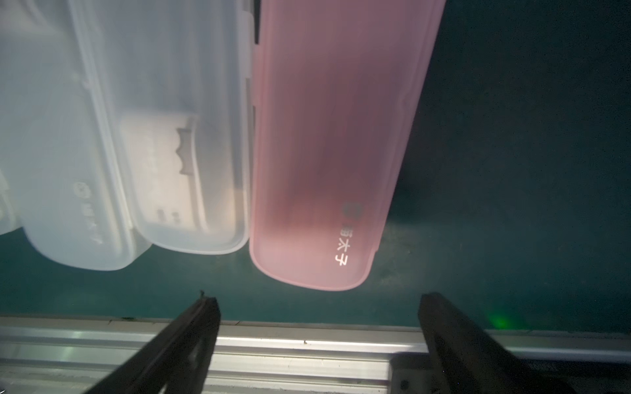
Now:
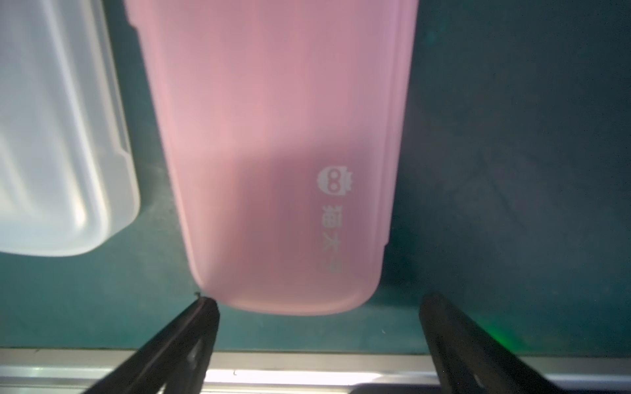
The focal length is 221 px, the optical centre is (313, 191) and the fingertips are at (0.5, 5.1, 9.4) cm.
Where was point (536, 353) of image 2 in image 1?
[535, 331]
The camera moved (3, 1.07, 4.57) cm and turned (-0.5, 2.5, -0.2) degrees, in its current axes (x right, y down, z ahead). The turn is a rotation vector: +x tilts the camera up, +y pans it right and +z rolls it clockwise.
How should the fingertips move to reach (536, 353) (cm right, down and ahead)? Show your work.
In image 1: (535, 331)
Lens distortion: small
With the camera's turn undone = (535, 331) rotated by (0.5, -2.5, 0.2) degrees = (515, 323)
Disparity in y = 323 − 353 = -30 px
Pixels from centre = 323 − 191 = 132 px
Depth = (focal length × move down − pixels from centre × move ahead) / disparity = (221 × 1.07 − 132 × 4.57) / (-30) = (236.47 − 603.24) / (-30) = -366.77 / (-30) = 12.2 cm
Right of the camera ≈ 12.3 cm
Down from the camera ≈ 8.3 cm
From the fingertips = (right, down, depth) − fingertips = (12.3, 8.3, 12.2) − (0.5, 5.1, 9.4) = (11.8, 3.2, 2.8) cm
Would closing now pinch that exact spot? no
